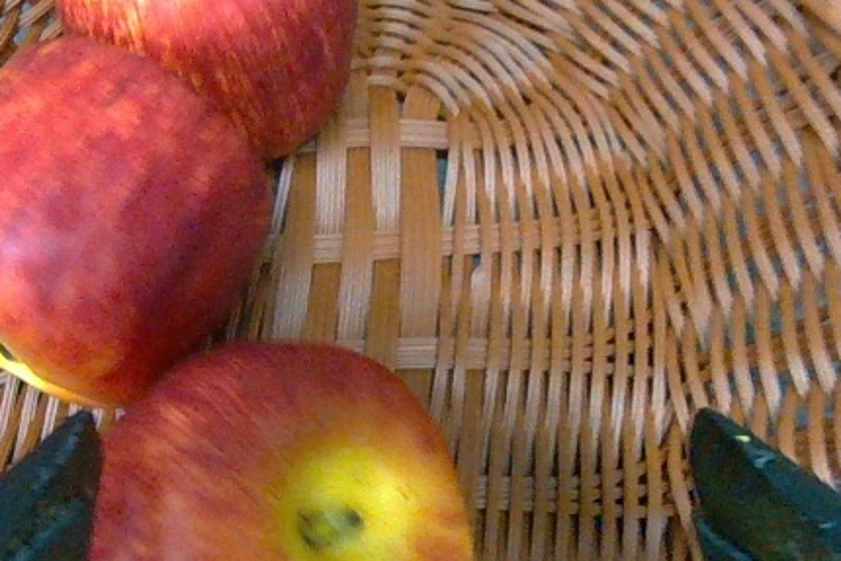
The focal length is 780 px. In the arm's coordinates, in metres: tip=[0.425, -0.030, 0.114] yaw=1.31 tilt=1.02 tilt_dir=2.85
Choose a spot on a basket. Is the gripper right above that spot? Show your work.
Basket: pixel (613, 194)
Going straight down, the gripper lands at: (359, 461)
Gap right in the picture ≈ 0.077 m
Gap up in the picture ≈ 0.086 m
Picture right, in the arm's axes = (cos(yaw), sin(yaw)) = (cos(1.31), sin(1.31)) = (0.258, 0.966)
Picture up, in the arm's axes = (-sin(yaw), cos(yaw)) = (-0.966, 0.258)
Move = gap right × picture right + gap up × picture up = 0.077 × (0.258, 0.966) + 0.086 × (-0.966, 0.258) = (-0.063, 0.097) m
New position = tip + move = (0.425, -0.030) + (-0.063, 0.097) = (0.362, 0.067) m
Length of the move = √((-0.063)² + 0.097²) = 0.116 m
Lined up (within 0.02 m)? 0.116 ≥ 0.02, so no
